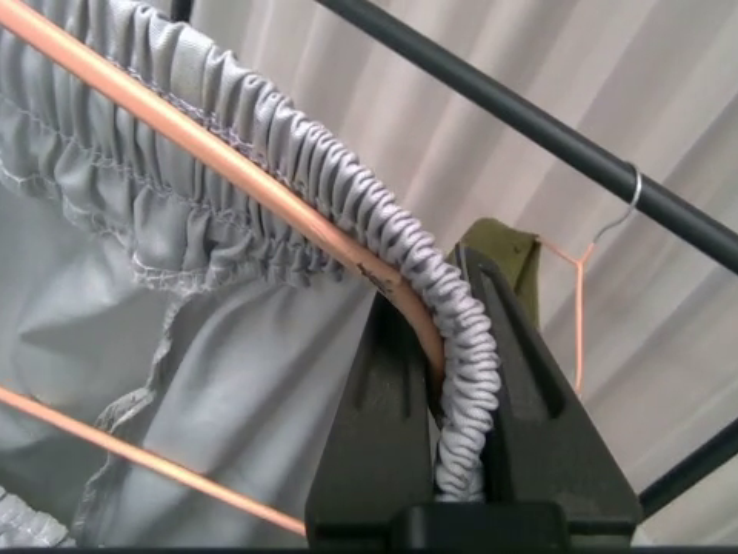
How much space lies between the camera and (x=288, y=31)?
1.338 m

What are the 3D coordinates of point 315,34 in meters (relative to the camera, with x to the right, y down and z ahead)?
(-0.133, -0.609, 1.257)

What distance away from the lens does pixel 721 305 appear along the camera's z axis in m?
0.969

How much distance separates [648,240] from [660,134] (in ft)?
0.704

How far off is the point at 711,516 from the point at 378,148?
1208mm

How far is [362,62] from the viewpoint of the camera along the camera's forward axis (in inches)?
49.40

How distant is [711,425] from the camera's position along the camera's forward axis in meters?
1.061

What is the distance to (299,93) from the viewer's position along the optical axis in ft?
4.381

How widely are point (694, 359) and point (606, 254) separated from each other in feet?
0.966

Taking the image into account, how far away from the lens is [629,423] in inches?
46.27

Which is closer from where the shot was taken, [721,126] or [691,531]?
[721,126]

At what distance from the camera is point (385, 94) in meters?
1.245

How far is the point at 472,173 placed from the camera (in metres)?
1.181

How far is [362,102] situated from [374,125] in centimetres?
6.7

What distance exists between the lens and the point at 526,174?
3.638ft

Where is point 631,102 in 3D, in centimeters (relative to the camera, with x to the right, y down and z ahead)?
(51.1, -34.1, 94.0)

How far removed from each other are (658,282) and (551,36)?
557 millimetres

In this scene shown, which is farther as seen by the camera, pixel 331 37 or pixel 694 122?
pixel 331 37

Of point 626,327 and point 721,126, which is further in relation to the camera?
point 626,327

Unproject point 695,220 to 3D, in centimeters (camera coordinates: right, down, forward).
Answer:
(24.8, -4.3, 36.2)

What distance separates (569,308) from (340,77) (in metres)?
0.816
